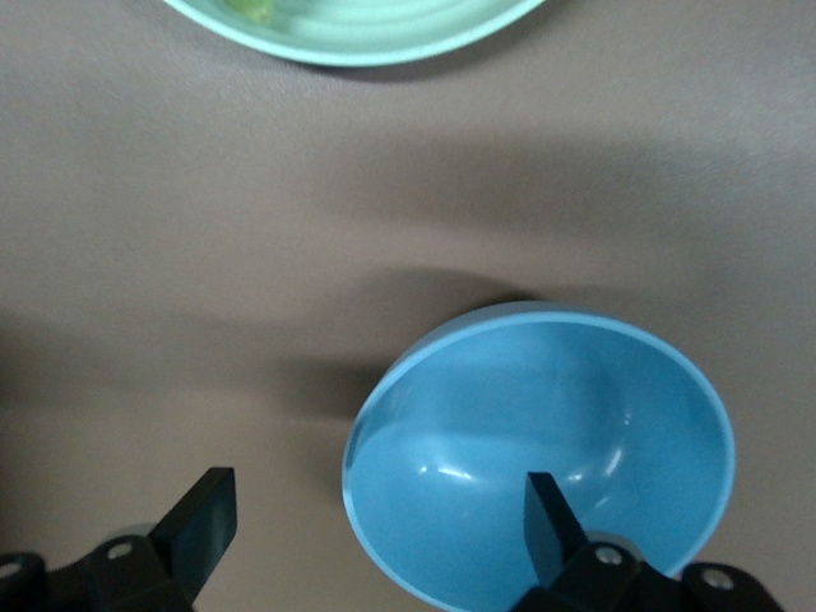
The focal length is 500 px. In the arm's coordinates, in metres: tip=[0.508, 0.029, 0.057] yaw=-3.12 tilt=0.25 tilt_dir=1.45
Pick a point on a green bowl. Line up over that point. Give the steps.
Green bowl: pixel (327, 32)
Going straight down, the gripper lands at: (390, 424)
Offset right in the image ≈ -0.017 m
Offset up in the image ≈ 0.146 m
Image right, in the arm's axes = (cos(yaw), sin(yaw)) = (cos(-3.12), sin(-3.12)) = (-1.000, -0.022)
Image up, in the arm's axes = (-sin(yaw), cos(yaw)) = (0.022, -1.000)
Move = offset right × image right + offset up × image up = -0.017 × (-1.000, -0.022) + 0.146 × (0.022, -1.000) = (0.020, -0.146) m
Target = tip + move = (0.508, 0.029) + (0.020, -0.146) = (0.528, -0.117) m
Distance to move = √(0.020² + (-0.146)²) = 0.147 m
Lined up before the move (within 0.02 m)? 0.147 ≥ 0.02, so no
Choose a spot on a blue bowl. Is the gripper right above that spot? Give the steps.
Blue bowl: pixel (519, 388)
Going straight down, the gripper lands at: (390, 424)
Offset right in the image ≈ 0.055 m
Offset up in the image ≈ 0.010 m
Image right, in the arm's axes = (cos(yaw), sin(yaw)) = (cos(-3.12), sin(-3.12)) = (-1.000, -0.022)
Image up, in the arm's axes = (-sin(yaw), cos(yaw)) = (0.022, -1.000)
Move = offset right × image right + offset up × image up = 0.055 × (-1.000, -0.022) + 0.010 × (0.022, -1.000) = (-0.055, -0.011) m
Target = tip + move = (0.508, 0.029) + (-0.055, -0.011) = (0.453, 0.018) m
Distance to move = √((-0.055)² + (-0.011)²) = 0.056 m
Lined up (within 0.02 m)? 0.056 ≥ 0.02, so no
